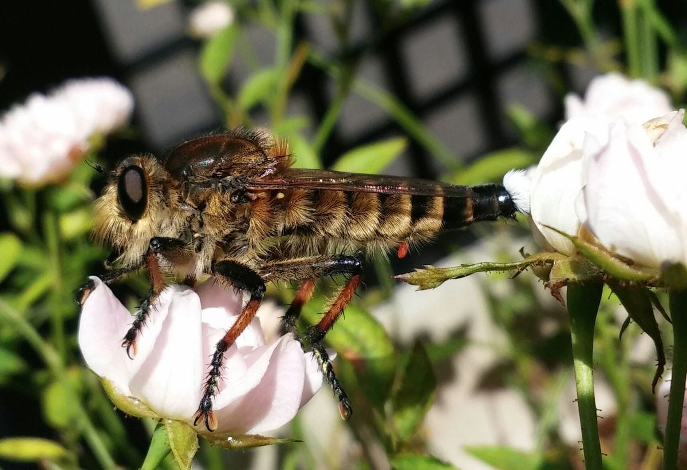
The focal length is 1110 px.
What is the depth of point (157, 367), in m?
0.06
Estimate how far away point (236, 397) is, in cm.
5.8
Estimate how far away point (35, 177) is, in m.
0.10
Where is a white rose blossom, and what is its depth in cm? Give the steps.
Pixel: (189, 353)
Edge pixels: (80, 322), (311, 394)
Span in the image = sqrt((311 - 80)^2 + (394 - 322)^2) = 242 px
True span ≈ 1.3 cm
Distance = focal length * true span / span in the image = 1110 * 1.3 / 242 = 6.0 cm
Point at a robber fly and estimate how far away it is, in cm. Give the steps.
Pixel: (267, 229)
Edge pixels: (95, 236), (514, 212)
Span in the image = sqrt((514 - 95)^2 + (236 - 212)^2) = 420 px
True span ≈ 2.9 cm
Distance = focal length * true span / span in the image = 1110 * 2.9 / 420 = 7.7 cm
